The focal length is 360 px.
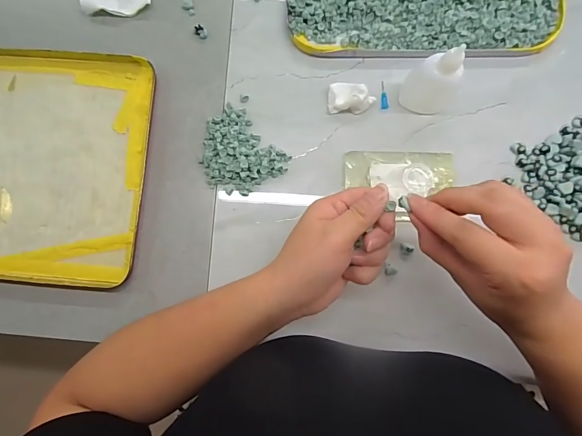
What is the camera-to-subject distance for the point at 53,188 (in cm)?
35.9

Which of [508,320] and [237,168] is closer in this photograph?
[508,320]

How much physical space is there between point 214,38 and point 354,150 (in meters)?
0.19

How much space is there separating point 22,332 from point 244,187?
0.916 ft

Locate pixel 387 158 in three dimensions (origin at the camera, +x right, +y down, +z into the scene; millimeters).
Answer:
(95, -59, 372)

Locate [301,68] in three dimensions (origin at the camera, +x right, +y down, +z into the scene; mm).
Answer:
(10, -158, 386)

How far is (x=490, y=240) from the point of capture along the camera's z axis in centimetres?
22.6

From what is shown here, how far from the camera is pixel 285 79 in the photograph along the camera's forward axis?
38.6 centimetres

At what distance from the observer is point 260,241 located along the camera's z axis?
37.0cm

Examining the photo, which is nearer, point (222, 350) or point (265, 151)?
point (222, 350)

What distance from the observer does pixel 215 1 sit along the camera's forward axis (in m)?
0.39

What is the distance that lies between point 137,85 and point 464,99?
33.7 cm

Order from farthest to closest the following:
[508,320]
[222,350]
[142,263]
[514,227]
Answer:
[142,263] → [222,350] → [508,320] → [514,227]

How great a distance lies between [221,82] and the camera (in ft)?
1.25

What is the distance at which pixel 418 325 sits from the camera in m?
0.36

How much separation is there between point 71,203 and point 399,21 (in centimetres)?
38.8

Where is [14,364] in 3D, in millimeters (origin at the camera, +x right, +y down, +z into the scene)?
(-957, 509, 1174)

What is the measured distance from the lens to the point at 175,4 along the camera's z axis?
0.39m

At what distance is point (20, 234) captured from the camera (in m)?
0.35

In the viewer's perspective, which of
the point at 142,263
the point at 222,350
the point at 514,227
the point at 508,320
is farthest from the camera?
the point at 142,263

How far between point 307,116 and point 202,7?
0.551 ft

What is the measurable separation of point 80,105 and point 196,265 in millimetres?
212

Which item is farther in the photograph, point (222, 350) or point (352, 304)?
point (352, 304)
